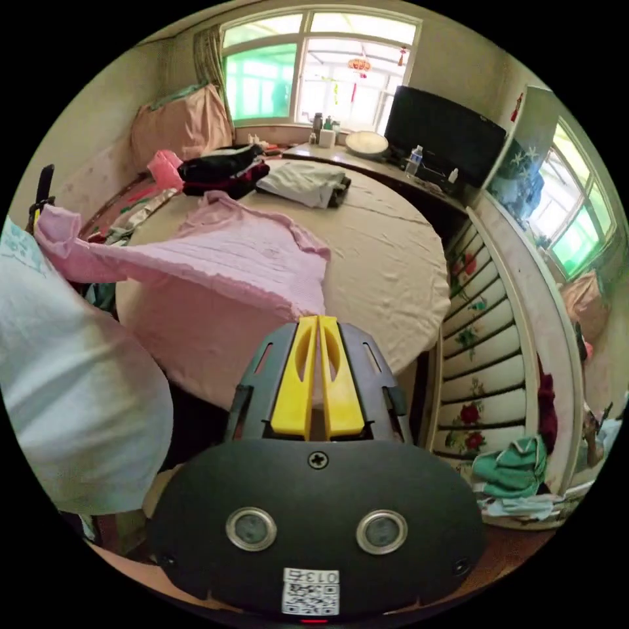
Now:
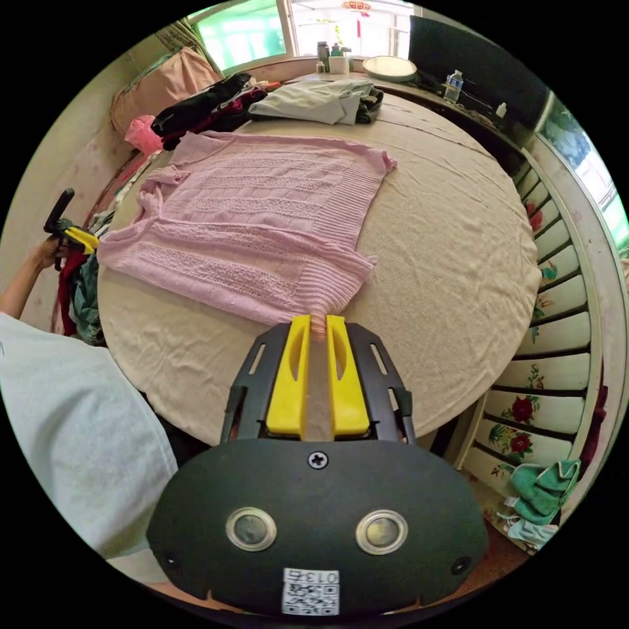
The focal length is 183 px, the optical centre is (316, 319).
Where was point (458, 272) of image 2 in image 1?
[376, 304]
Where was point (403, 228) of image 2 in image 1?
[344, 281]
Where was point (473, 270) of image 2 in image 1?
[386, 303]
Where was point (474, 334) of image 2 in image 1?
[386, 337]
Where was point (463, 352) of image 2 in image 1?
[379, 346]
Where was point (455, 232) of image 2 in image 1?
[377, 282]
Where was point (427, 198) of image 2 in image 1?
[362, 263]
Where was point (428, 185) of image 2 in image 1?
[365, 254]
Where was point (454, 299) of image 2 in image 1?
[372, 318]
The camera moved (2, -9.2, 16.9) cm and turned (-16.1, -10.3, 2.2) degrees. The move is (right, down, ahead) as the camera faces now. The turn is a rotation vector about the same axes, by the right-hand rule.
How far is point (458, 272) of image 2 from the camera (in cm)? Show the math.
In image 1: (376, 304)
Lens distortion: too large to triangulate
Depth by eye ≈ 20.1 cm
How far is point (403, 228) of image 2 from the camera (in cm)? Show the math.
In image 1: (344, 281)
Lens distortion: too large to triangulate
Depth by eye ≈ 21.8 cm
